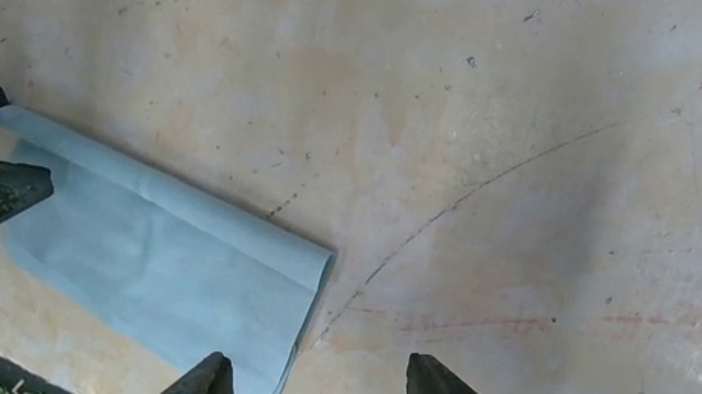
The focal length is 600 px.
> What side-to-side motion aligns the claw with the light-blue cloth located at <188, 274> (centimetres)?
4.8 cm to the left
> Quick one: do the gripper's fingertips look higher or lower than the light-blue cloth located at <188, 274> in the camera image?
lower
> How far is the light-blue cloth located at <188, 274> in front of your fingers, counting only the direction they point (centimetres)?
5.4 cm
